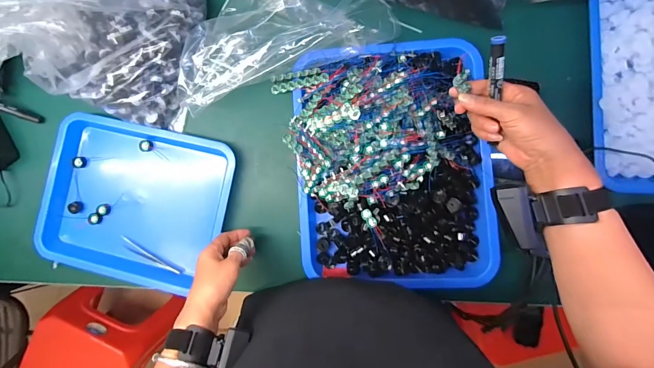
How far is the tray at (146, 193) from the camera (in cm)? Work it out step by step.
Opposite edges: (44, 184), (222, 225)
Real size ~ 32.3 cm
Size in the image = sqrt((222 - 44)**2 + (225 - 184)**2) = 183 px
Focal length ~ 340 px
Distance = focal length * real size / size in the image = 340 * 32.3 / 183 = 60.0 cm
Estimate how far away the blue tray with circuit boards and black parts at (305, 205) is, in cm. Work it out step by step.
Opposite edges: (409, 41), (409, 288)
Real size ~ 37.8 cm
Size in the image = 288 - 41 = 247 px
Distance = focal length * real size / size in the image = 340 * 37.8 / 247 = 52.0 cm
